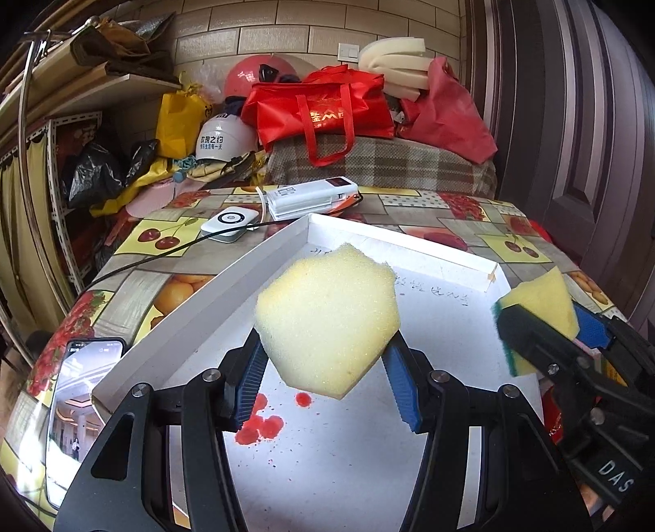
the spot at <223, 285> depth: 19.6 centimetres
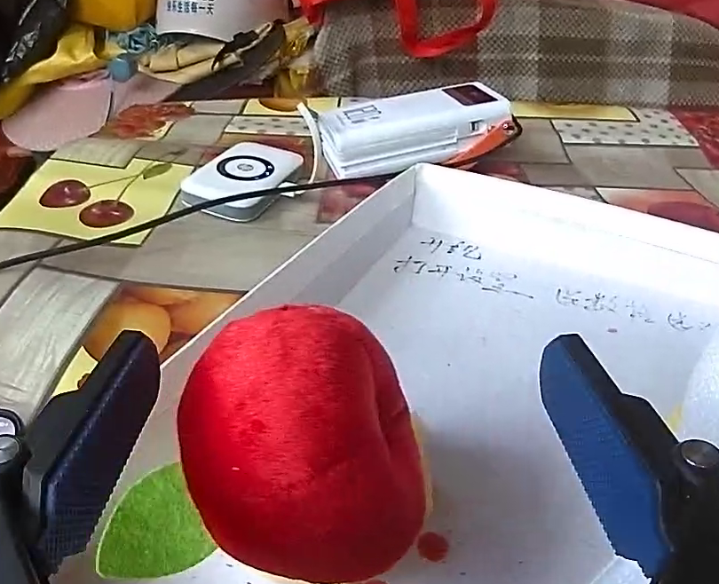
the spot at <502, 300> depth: 27.5 centimetres
